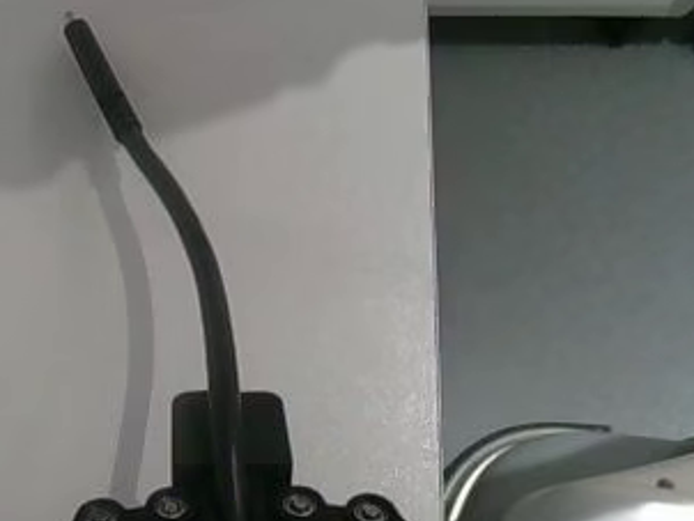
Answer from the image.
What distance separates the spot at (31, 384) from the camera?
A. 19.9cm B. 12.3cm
A
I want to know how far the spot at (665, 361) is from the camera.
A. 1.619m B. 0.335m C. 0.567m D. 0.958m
D
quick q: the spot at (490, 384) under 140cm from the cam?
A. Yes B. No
A
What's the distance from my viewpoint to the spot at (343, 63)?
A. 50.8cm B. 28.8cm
B
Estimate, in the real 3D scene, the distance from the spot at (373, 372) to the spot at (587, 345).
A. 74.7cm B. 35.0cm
A
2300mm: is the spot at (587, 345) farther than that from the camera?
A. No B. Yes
A
